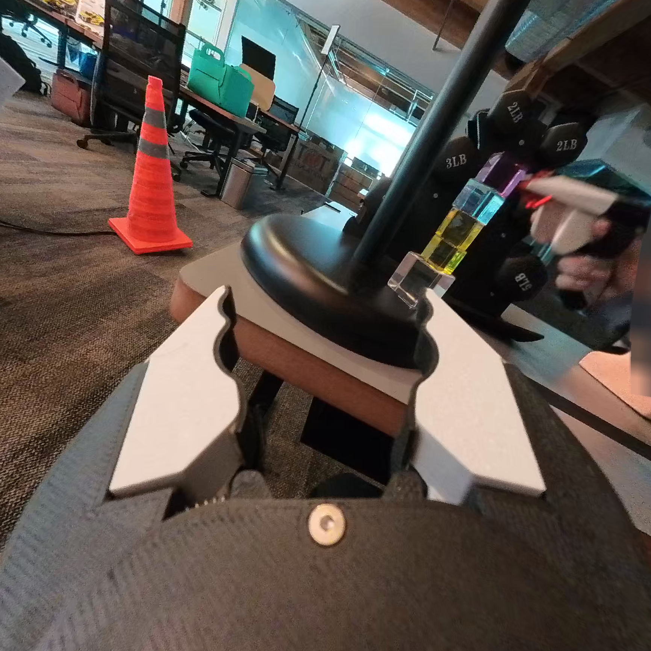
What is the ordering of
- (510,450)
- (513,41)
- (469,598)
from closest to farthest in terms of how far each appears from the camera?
(469,598)
(510,450)
(513,41)

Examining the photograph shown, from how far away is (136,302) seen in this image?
119.7cm

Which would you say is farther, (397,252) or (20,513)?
(20,513)

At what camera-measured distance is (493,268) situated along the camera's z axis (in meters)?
0.514

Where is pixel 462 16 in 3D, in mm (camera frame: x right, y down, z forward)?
(2067, -4655, 4394)

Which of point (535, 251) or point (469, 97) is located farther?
point (535, 251)

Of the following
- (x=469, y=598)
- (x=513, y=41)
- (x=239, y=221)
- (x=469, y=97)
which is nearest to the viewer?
(x=469, y=598)

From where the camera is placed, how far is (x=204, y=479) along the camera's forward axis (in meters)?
0.064

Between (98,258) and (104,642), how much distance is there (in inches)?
62.92

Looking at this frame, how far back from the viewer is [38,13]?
7.774 ft

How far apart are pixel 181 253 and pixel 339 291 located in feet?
5.518

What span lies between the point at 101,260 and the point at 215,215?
1239 millimetres

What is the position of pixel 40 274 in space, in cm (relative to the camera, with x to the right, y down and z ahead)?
(-100.3, -18.3, 108.2)

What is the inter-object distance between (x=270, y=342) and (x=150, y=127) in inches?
59.64

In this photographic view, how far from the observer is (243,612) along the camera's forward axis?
4.2 cm

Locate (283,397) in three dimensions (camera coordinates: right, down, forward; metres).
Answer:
(-0.157, 0.267, 1.149)

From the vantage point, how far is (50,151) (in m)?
1.927

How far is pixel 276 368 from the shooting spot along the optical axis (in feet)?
0.704

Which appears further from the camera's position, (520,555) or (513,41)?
(513,41)

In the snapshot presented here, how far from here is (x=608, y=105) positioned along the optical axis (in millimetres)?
4311

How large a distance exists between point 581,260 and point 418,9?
651.2 cm

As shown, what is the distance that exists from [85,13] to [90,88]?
2.076ft

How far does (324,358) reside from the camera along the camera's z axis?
0.687 ft
